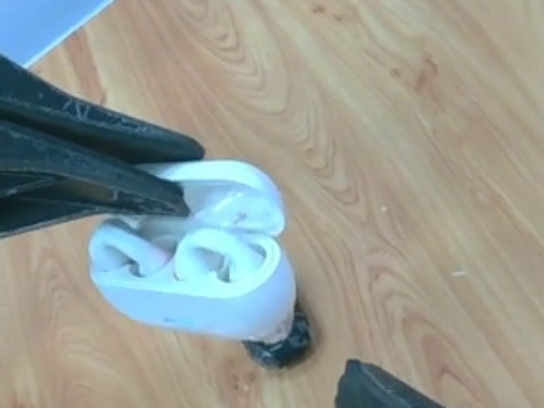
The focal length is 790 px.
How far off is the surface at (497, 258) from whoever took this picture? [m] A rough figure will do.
0.45m
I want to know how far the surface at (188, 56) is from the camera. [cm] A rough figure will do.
64cm
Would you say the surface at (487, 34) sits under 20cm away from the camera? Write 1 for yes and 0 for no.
0
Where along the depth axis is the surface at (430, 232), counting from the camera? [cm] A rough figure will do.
47cm
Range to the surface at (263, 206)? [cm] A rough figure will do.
21cm
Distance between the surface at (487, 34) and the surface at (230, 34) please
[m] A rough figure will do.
0.20m
